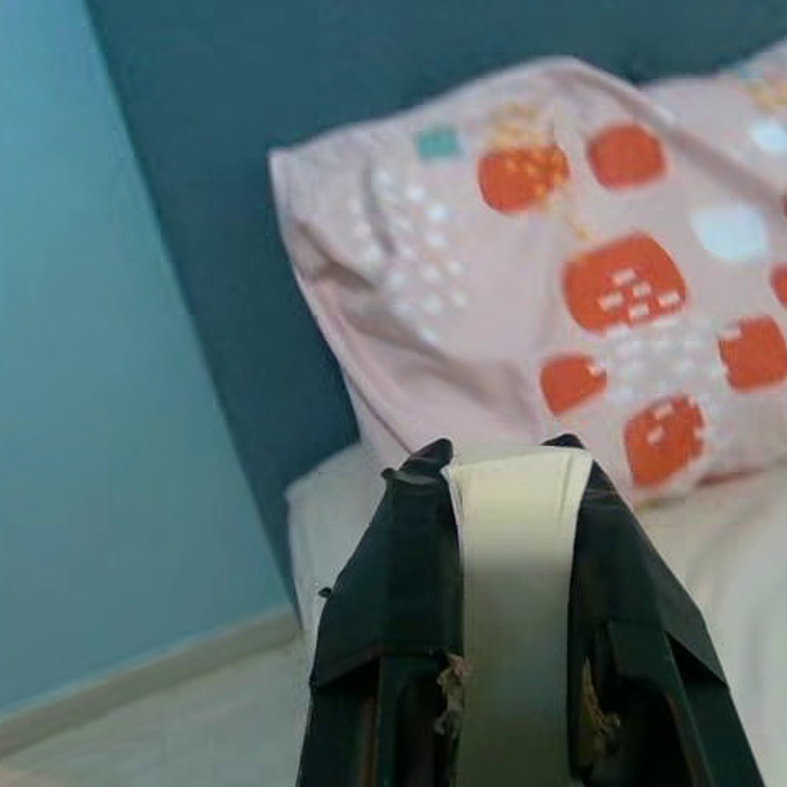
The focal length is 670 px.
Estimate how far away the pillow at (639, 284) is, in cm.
50.1
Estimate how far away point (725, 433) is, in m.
0.484
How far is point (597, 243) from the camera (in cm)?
47.1
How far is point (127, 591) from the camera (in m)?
0.810
